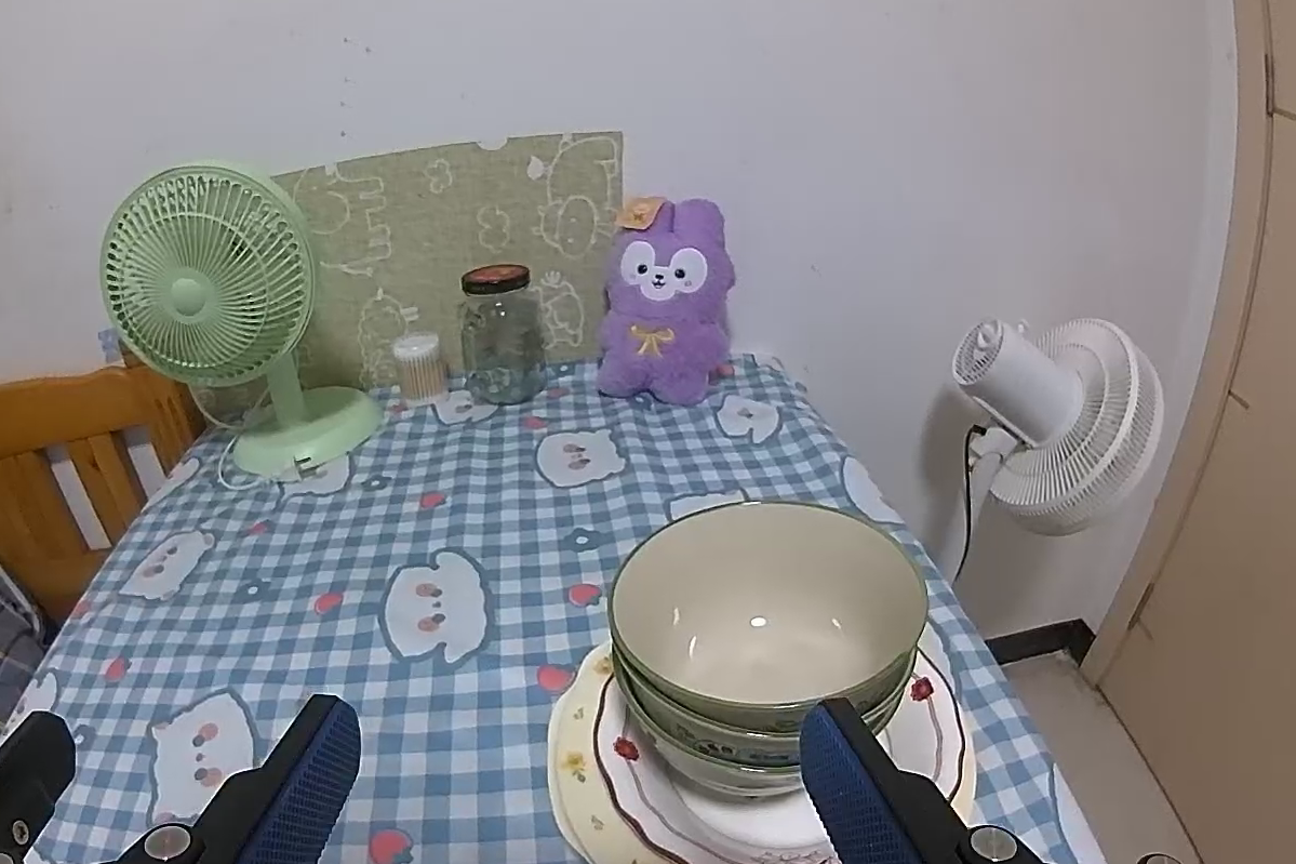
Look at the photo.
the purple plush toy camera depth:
64.8 cm
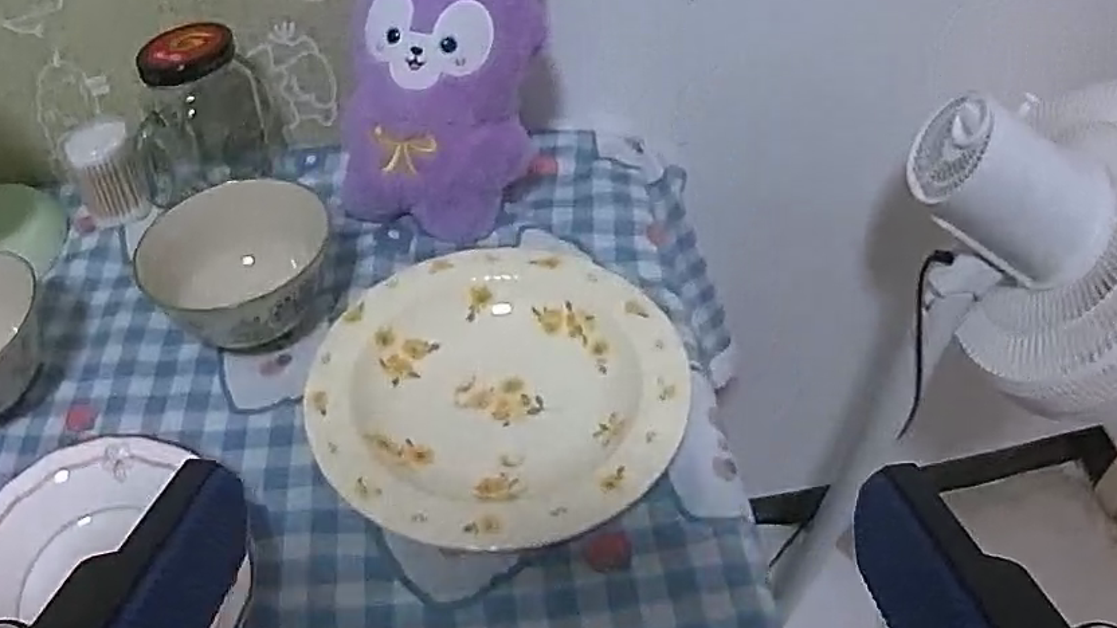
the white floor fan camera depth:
53.3 cm
